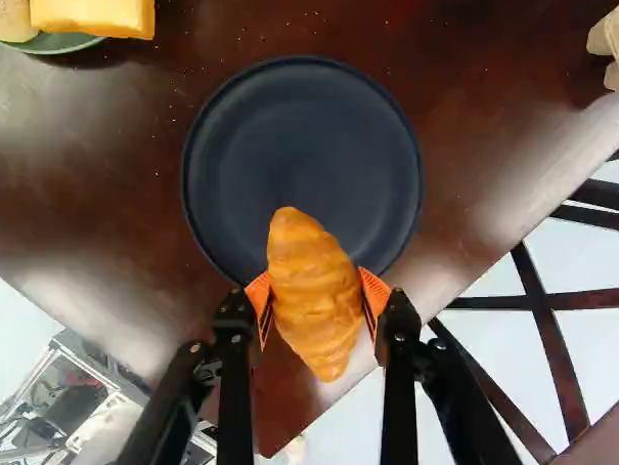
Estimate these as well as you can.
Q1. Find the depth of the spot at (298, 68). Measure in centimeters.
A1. 24.1 centimeters

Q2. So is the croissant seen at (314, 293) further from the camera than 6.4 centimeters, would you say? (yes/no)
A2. yes

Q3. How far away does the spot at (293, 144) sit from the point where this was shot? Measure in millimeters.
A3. 264 millimeters

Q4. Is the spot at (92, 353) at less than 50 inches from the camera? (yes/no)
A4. yes

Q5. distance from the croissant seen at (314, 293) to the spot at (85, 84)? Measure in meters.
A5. 0.319 meters

